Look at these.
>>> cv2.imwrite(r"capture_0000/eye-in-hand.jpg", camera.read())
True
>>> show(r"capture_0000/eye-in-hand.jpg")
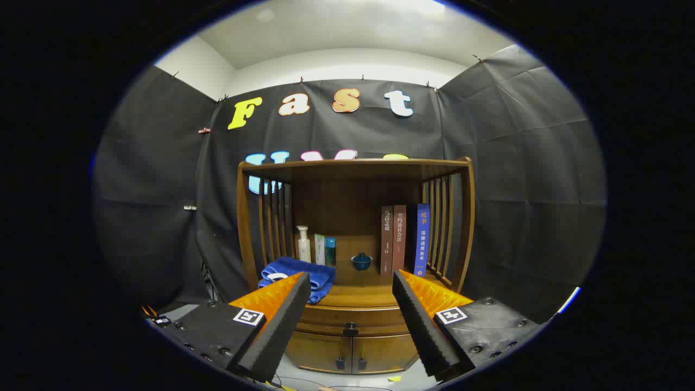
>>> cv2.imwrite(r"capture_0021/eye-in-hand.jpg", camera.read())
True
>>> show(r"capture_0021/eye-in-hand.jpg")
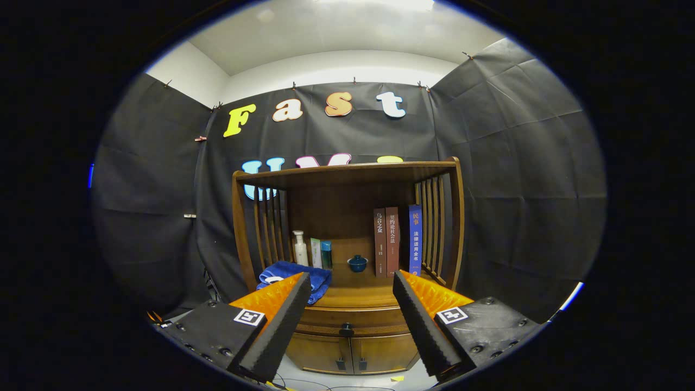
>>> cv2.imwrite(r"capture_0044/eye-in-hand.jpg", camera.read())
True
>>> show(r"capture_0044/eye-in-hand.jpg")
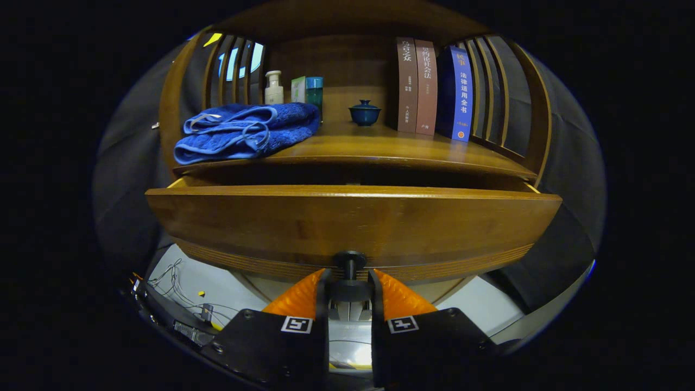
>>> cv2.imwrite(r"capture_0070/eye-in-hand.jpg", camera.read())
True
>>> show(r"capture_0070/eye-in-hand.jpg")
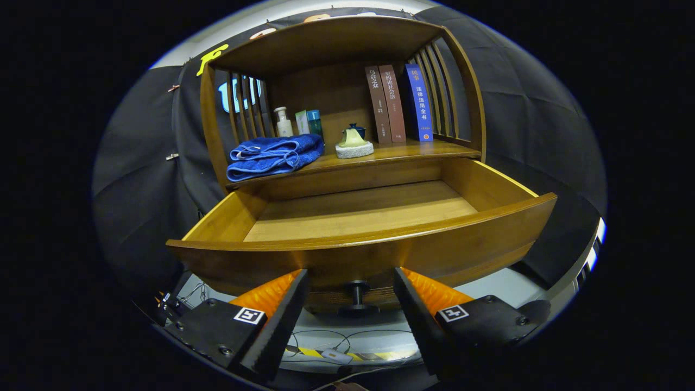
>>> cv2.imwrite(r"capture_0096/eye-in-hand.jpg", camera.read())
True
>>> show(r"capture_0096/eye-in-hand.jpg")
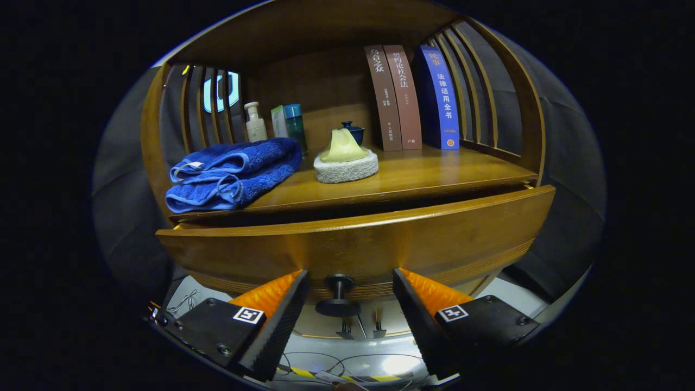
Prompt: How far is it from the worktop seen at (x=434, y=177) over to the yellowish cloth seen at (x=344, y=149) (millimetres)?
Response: I'd say 97 mm.

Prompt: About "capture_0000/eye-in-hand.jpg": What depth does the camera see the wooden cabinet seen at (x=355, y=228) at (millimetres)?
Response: 710 mm, roughly.

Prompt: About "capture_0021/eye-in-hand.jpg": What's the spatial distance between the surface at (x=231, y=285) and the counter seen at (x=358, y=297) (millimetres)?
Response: Straight line: 1208 mm.

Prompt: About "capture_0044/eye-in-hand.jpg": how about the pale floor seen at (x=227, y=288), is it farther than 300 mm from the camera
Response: Yes

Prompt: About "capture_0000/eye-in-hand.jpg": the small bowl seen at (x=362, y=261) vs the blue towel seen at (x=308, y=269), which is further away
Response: My answer is the small bowl.

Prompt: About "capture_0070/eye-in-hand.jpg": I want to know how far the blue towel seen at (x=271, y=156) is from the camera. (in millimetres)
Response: Roughly 291 mm.

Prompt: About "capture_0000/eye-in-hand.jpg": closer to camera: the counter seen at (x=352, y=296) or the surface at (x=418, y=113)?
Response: The counter seen at (x=352, y=296) is closer to the camera.

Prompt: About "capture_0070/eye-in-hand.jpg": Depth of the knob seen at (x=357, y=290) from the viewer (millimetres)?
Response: Approximately 130 mm.

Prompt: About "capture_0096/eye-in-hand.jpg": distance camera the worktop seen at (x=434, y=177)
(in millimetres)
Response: Close to 159 mm.

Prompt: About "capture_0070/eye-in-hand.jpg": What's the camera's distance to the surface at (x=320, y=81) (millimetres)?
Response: The camera is 483 mm from the surface at (x=320, y=81).

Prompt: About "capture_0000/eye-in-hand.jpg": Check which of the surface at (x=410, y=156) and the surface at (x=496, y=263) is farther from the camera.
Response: The surface at (x=410, y=156) lies farther out.

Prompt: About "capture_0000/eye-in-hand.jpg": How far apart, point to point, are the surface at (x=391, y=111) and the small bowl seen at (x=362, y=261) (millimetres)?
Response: roughly 1153 mm

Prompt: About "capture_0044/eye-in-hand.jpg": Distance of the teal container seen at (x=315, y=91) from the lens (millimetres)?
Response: Roughly 298 mm from the viewpoint.

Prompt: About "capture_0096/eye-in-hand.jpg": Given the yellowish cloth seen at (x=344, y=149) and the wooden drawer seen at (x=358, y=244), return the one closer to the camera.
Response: The wooden drawer, by the look of it.

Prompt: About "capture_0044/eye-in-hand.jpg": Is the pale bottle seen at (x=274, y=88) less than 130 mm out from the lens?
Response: No

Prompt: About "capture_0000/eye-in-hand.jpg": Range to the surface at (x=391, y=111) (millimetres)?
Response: Approximately 1111 mm.

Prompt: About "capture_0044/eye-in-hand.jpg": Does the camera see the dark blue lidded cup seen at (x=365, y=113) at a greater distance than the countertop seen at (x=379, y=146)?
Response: Yes

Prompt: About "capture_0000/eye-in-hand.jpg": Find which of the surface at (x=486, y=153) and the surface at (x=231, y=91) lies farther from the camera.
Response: My answer is the surface at (x=231, y=91).

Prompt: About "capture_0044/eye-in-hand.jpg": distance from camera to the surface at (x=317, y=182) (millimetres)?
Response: Depth: 161 mm.

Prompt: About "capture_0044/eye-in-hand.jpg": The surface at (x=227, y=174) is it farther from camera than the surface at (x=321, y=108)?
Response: No

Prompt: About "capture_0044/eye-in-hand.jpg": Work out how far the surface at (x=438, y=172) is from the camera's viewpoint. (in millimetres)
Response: 149 mm from the camera.

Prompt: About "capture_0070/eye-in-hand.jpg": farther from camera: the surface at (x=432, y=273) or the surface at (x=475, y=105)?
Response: It's the surface at (x=475, y=105).

